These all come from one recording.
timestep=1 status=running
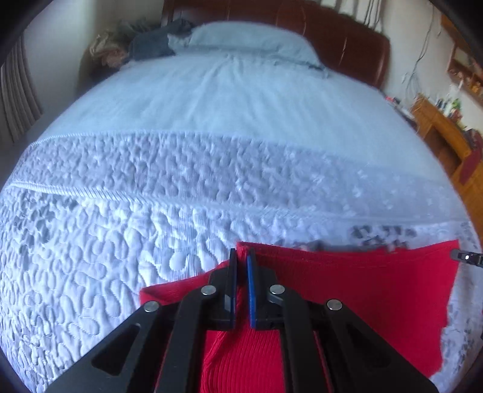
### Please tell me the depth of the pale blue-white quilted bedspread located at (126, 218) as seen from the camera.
7.8 inches.

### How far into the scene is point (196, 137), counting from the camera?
12.1 inches.

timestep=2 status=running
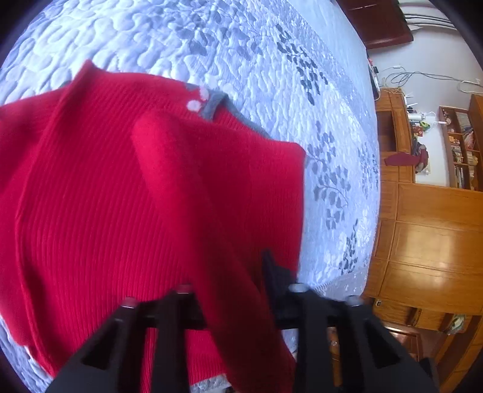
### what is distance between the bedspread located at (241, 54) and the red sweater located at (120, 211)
8.9 inches.

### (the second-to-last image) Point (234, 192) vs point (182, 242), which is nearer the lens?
Point (182, 242).

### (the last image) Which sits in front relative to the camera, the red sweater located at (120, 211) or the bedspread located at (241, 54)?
The red sweater.

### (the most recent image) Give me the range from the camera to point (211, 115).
5.7 inches.

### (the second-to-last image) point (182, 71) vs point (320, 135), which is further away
Point (182, 71).

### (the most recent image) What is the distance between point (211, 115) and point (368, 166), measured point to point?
24.1 inches.

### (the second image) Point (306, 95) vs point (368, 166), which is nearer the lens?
Point (306, 95).

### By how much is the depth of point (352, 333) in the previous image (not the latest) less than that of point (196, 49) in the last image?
3.5 inches.

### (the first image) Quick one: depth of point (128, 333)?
1.8 inches.

